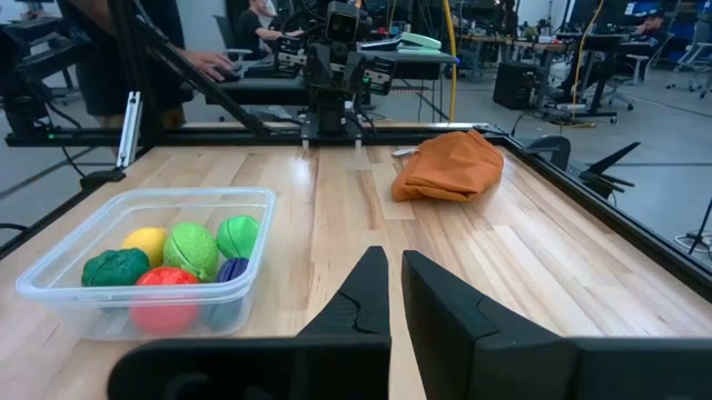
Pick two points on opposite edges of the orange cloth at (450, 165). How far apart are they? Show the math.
True span ≈ 16.7 cm
Opposite edges: (406, 165), (503, 165)
Apparent span = 503 - 406 = 97 px
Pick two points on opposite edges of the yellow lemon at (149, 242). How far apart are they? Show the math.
True span ≈ 3.6 cm
Opposite edges: (133, 232), (163, 252)
Apparent span = √((163 - 133)² + (252 - 232)²) = 36 px
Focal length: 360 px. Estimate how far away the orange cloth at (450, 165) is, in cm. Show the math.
Depth = focal length × true span / apparent span = 360 × 16.7 / 97 = 62.0 cm
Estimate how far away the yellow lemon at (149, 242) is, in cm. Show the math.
Depth = focal length × true span / apparent span = 360 × 3.6 / 36 = 36.0 cm
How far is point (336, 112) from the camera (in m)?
0.73
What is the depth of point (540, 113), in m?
4.20
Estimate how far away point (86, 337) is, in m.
0.30
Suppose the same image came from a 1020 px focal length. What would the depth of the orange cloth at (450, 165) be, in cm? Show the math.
Depth = focal length × true span / apparent span = 1020 × 16.7 / 97 = 175.6 cm
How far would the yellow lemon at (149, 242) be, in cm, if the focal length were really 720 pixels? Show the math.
Depth = focal length × true span / apparent span = 720 × 3.6 / 36 = 72.0 cm
